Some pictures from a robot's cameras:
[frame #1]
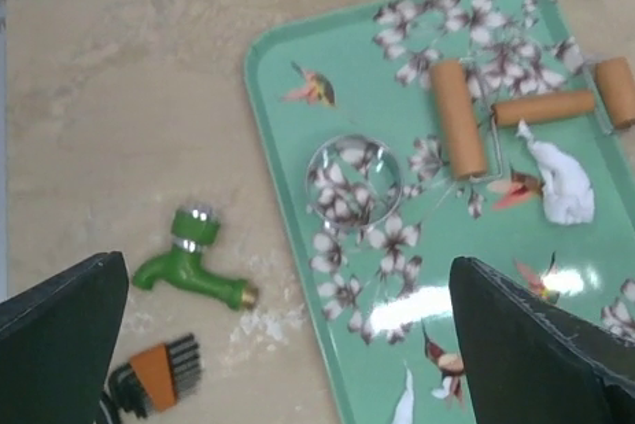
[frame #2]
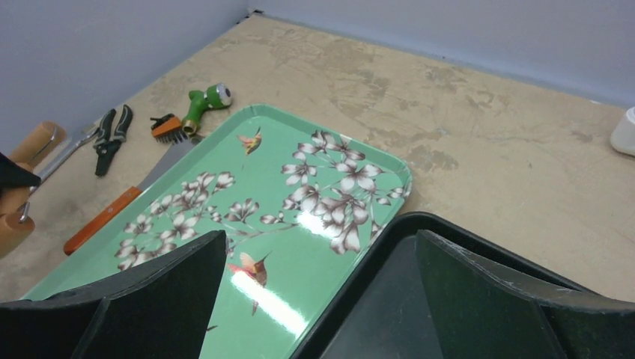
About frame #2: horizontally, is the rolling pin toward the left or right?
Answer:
left
